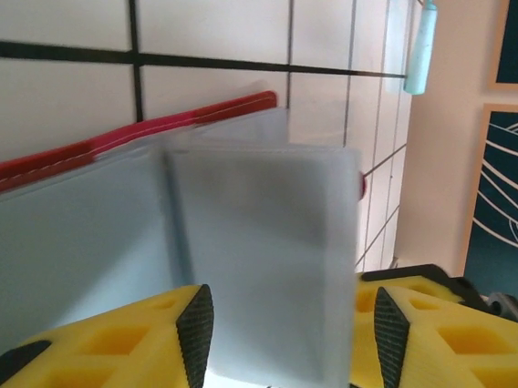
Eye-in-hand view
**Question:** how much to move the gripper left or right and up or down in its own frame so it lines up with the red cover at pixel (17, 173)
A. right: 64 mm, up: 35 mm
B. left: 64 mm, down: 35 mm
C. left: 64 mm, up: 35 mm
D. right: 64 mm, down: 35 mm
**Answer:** C

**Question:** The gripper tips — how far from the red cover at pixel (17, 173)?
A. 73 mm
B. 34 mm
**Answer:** A

